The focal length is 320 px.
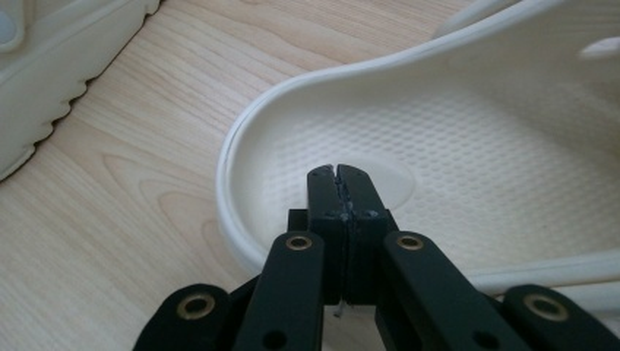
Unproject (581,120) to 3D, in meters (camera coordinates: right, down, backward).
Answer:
(0.114, -0.023, -0.133)

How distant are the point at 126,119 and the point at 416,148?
0.527 ft

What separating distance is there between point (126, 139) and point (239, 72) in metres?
0.07

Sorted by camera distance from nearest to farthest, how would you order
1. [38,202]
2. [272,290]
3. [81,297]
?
[272,290] < [81,297] < [38,202]

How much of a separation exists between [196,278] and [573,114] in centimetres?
18.1

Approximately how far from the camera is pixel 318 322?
0.05m

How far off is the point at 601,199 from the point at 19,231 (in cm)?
26.7

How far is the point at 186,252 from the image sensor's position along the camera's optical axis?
0.495 ft

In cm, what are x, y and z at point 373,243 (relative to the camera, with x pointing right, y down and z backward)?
(1.6, 1.7, -7.8)

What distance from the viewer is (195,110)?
178 mm

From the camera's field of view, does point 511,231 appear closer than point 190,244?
Yes

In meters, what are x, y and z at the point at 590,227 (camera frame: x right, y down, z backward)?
(0.099, 0.019, -0.112)

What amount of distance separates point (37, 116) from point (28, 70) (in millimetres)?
25

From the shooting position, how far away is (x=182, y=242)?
153mm

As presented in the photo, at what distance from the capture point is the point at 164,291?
14.6 cm

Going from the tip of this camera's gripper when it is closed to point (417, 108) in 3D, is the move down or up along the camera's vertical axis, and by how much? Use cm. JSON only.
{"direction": "up", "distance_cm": 3.8}

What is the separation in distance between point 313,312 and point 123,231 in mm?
142

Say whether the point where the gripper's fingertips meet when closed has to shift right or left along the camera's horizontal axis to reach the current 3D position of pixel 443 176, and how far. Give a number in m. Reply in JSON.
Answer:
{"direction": "right", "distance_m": 0.050}

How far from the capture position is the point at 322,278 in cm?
6.2

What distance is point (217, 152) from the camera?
16.7cm

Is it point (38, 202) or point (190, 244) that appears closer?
point (190, 244)

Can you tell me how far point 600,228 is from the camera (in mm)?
110

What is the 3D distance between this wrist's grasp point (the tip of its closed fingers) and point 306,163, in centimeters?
4.2

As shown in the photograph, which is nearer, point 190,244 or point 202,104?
point 190,244

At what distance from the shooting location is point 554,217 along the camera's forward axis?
0.12m

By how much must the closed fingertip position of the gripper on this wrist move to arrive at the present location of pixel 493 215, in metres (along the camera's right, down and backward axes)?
(0.063, 0.009, -0.012)

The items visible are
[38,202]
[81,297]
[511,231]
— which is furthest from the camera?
[38,202]
